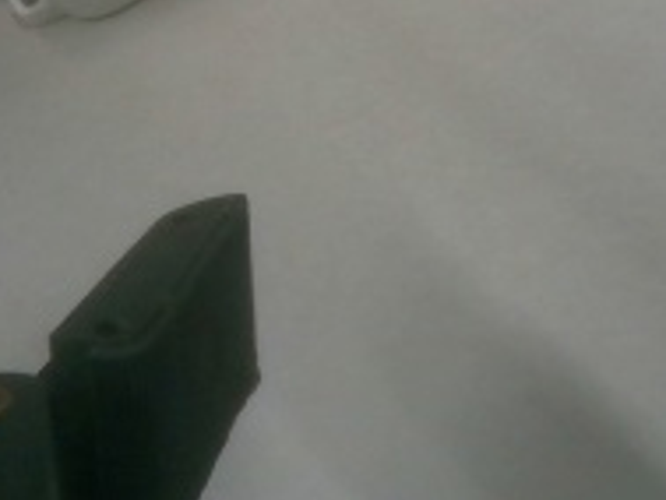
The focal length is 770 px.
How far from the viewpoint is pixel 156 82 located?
0.611ft

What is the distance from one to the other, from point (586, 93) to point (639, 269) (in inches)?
1.69

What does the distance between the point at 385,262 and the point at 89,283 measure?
6.2 cm

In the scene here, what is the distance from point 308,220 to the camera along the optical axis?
0.532ft

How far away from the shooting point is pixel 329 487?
0.139m

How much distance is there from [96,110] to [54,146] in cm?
1.2

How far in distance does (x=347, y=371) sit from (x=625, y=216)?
0.063 metres

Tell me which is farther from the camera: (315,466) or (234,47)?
(234,47)

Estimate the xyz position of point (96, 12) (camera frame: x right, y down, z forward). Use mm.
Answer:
(-59, -60, 195)

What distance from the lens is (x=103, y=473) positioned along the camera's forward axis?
2.76 inches

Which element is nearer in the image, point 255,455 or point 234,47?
point 255,455

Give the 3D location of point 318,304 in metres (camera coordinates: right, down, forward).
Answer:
(-0.002, 0.011, 0.154)

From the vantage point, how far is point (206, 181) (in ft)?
0.562

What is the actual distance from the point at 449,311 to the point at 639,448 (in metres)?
0.042

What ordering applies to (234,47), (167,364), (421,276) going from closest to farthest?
(167,364)
(421,276)
(234,47)

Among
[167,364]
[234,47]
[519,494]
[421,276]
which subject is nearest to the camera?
[167,364]

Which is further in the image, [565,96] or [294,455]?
[565,96]

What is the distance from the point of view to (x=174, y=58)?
18.8 cm

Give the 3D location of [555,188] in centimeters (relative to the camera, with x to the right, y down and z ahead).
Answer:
(4.6, -1.3, 15.4)

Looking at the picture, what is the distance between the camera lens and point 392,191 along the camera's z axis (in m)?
0.161

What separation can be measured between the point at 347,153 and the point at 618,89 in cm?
6.2

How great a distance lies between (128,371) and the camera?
0.067 m

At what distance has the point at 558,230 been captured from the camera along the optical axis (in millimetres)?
150
